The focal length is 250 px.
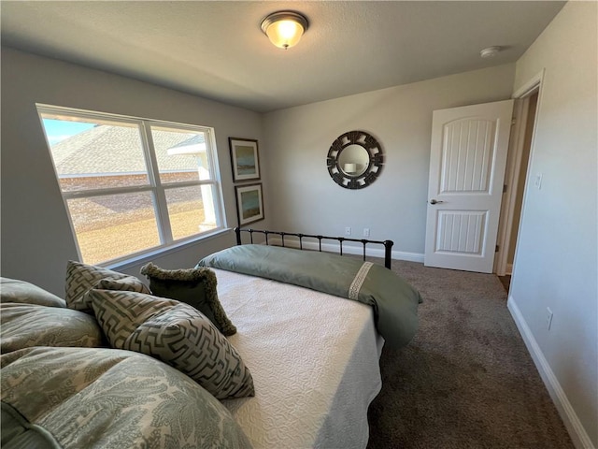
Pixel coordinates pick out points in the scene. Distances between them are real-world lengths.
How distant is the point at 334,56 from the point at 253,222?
8.43 feet

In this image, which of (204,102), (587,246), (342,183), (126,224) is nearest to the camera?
(587,246)

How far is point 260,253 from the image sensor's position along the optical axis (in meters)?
1.99

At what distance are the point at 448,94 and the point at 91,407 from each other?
12.1 ft

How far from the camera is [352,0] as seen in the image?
4.78 feet

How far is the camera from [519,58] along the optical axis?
2.40 meters

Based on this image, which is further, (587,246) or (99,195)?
(99,195)

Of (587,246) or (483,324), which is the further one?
(483,324)

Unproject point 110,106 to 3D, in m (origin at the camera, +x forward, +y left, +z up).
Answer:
(2.22, 1.69, 1.06)

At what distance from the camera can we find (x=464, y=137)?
107 inches

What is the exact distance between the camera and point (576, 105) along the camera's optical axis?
1.42 meters

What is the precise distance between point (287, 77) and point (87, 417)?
2825 mm

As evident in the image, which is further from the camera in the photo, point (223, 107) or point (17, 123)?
point (223, 107)

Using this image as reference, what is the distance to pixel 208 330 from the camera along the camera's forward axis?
804 mm

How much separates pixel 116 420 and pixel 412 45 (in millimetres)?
2718

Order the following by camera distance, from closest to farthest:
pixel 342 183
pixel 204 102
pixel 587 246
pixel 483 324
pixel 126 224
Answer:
pixel 587 246, pixel 483 324, pixel 126 224, pixel 204 102, pixel 342 183

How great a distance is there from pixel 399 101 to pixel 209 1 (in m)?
2.48

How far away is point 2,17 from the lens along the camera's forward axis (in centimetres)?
139

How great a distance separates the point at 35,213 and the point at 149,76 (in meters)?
1.50

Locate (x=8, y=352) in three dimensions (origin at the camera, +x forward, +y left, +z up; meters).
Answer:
(0.61, 0.72, -0.31)

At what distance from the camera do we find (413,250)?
3.44m

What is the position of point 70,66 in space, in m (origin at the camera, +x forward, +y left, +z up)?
(1.97, 1.81, 1.25)

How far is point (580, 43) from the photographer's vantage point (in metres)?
1.40
